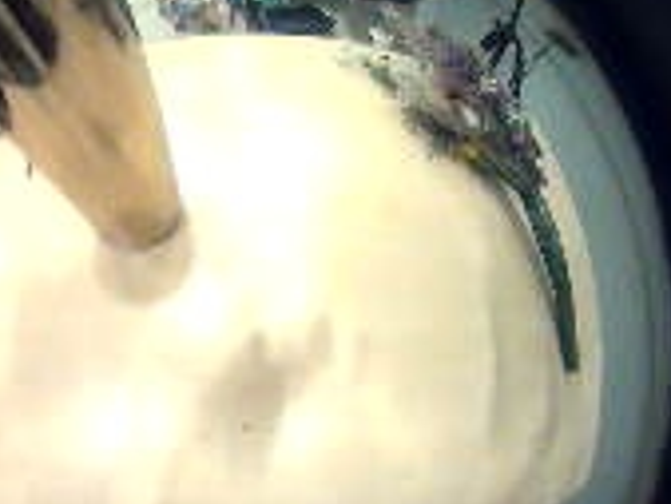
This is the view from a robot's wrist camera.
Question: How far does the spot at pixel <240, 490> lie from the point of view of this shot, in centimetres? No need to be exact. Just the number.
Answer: 24

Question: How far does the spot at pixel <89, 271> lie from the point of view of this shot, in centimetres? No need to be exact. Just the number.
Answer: 25

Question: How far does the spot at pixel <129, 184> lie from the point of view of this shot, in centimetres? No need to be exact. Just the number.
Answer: 21

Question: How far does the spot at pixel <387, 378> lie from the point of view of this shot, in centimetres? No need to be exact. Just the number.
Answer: 34

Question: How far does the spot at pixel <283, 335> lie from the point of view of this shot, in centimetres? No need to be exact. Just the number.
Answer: 31

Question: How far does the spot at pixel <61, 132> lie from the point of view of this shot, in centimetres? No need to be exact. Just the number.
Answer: 13

